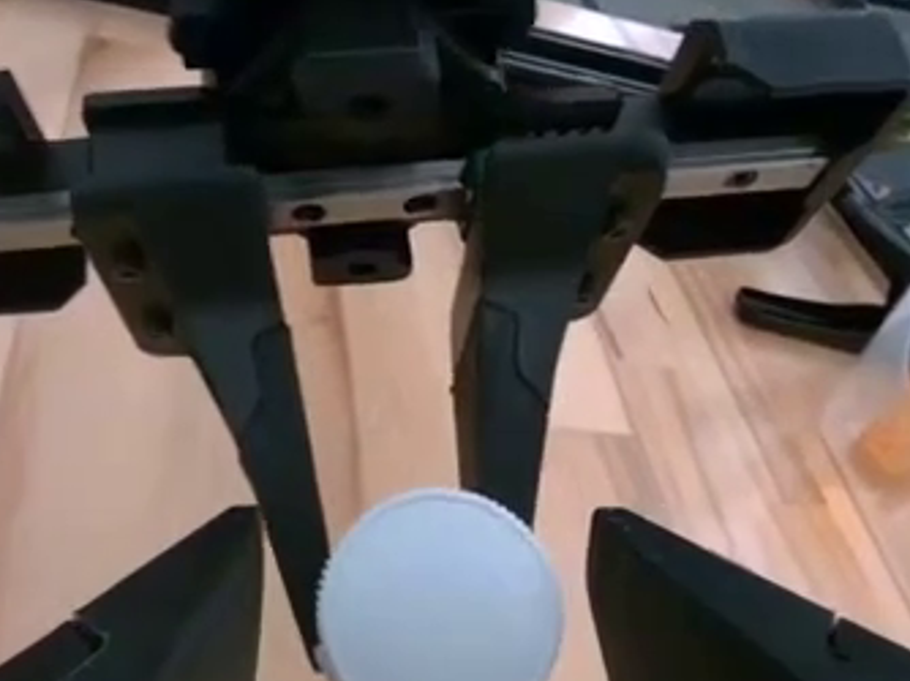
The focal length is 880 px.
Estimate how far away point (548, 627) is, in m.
0.096
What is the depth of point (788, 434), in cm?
44.0
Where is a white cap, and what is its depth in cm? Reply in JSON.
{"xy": [437, 608], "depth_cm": 9.6}
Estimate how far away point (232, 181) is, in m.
0.135
